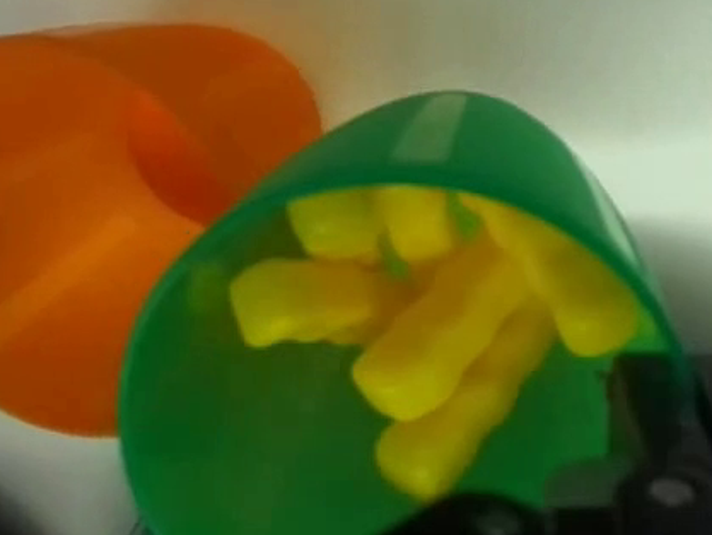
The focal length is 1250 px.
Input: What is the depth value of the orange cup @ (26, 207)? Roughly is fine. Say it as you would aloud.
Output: Eleven inches.
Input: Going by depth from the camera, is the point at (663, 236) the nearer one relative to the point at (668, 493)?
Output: No.
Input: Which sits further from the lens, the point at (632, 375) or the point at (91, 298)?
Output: The point at (91, 298).
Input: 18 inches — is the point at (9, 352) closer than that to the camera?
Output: Yes.
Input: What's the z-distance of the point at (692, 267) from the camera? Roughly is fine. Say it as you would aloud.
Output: Eleven inches.
